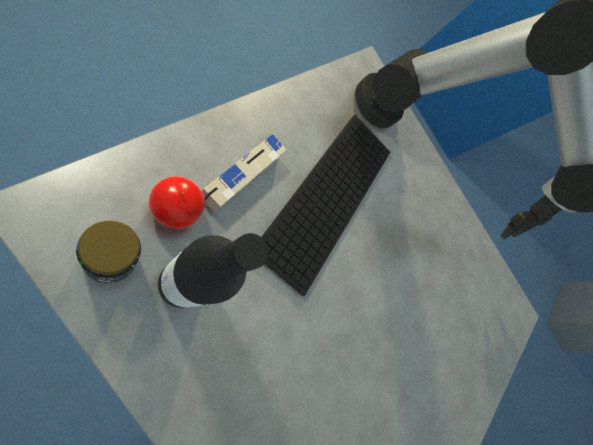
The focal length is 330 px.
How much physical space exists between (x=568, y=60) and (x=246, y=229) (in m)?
0.592

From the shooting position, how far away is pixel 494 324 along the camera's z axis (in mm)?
869

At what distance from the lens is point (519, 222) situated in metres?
0.740

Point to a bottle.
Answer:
(210, 270)

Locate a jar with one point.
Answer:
(108, 251)

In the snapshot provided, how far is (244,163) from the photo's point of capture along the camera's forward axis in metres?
0.586

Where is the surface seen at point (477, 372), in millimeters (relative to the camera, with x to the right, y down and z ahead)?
(436, 360, 795)

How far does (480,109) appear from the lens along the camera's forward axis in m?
2.158

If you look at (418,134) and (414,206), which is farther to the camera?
(418,134)

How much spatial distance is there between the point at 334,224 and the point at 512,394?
91.11 inches

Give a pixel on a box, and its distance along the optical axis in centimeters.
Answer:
(242, 173), 57.9 centimeters

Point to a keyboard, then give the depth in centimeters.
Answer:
[323,206], 67.4 centimeters

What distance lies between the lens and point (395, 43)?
2.519 m

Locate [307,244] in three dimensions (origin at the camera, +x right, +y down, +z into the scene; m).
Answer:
(0.020, 0.042, 0.633)

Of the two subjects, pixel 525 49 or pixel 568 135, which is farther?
pixel 568 135

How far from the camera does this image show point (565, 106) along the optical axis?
0.588 metres

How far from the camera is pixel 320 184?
68.4 cm

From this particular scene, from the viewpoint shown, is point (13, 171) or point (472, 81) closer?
point (472, 81)

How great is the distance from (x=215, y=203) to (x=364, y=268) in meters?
0.347

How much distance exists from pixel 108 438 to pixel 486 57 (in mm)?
1531

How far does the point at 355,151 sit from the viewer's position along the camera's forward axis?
755mm
